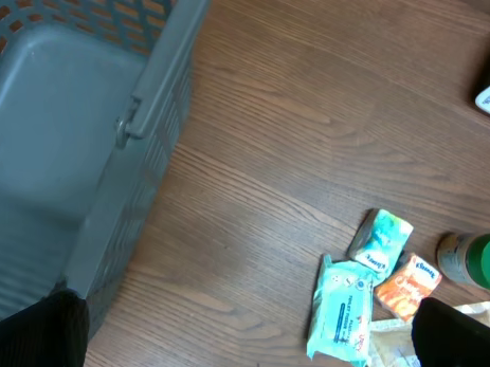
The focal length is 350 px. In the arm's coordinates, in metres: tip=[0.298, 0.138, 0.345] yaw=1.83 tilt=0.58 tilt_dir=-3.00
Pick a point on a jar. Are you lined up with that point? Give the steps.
Jar: pixel (487, 260)
Where the gripper would land: (224, 251)
Offset right in the picture ≈ 0.293 m
Offset up in the picture ≈ -0.004 m
Picture right, in the arm's axes = (cos(yaw), sin(yaw)) = (cos(1.83), sin(1.83)) = (-0.256, 0.967)
Picture up, in the arm's axes = (-sin(yaw), cos(yaw)) = (-0.967, -0.256)
Move = offset right × picture right + offset up × picture up = 0.293 × (-0.256, 0.967) + (-0.004) × (-0.967, -0.256) = (-0.071, 0.284) m
Target = tip + move = (0.298, 0.138) + (-0.071, 0.284) = (0.227, 0.422) m
Distance to move = √((-0.071)² + 0.284²) = 0.293 m
Lined up (within 0.02 m)? 0.293 ≥ 0.02, so no
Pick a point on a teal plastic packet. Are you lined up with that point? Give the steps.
Teal plastic packet: pixel (342, 299)
Where the gripper would land: (224, 251)
Offset right in the picture ≈ 0.148 m
Offset up in the picture ≈ -0.058 m
Picture right, in the arm's axes = (cos(yaw), sin(yaw)) = (cos(1.83), sin(1.83)) = (-0.256, 0.967)
Picture up, in the arm's axes = (-sin(yaw), cos(yaw)) = (-0.967, -0.256)
Move = offset right × picture right + offset up × picture up = 0.148 × (-0.256, 0.967) + (-0.058) × (-0.967, -0.256) = (0.018, 0.158) m
Target = tip + move = (0.298, 0.138) + (0.018, 0.158) = (0.316, 0.296) m
Distance to move = √(0.018² + 0.158²) = 0.159 m
Lined up (within 0.02 m)? 0.159 ≥ 0.02, so no
